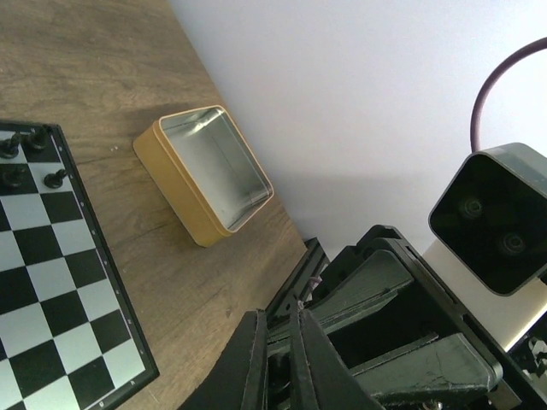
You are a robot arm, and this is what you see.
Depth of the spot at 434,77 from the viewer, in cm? Roughly 61.4 cm.
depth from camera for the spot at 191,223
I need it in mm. Its depth is about 461 mm.
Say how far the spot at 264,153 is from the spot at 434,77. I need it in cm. Roughly 37.8 cm in a straight line.
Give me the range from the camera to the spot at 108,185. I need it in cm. 39.4 cm, roughly.
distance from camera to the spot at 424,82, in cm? Roughly 62.3 cm.
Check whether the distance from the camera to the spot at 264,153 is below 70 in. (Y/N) Y
